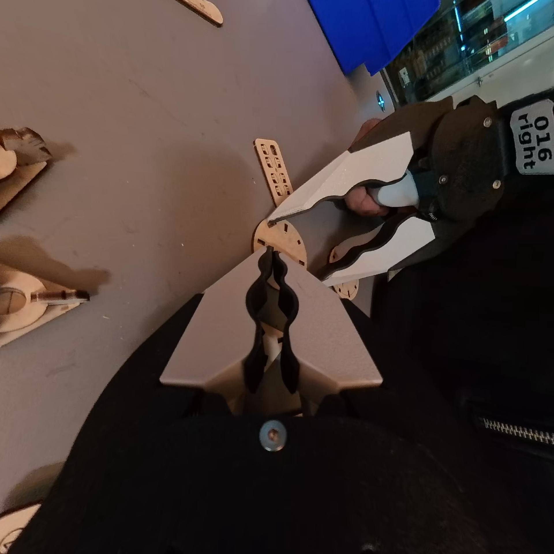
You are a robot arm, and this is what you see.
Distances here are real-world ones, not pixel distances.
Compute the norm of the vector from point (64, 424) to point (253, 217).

12.8 cm

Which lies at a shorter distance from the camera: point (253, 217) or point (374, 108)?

Point (253, 217)

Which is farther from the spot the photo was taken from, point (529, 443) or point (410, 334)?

Point (410, 334)

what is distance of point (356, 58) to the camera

28.0 cm

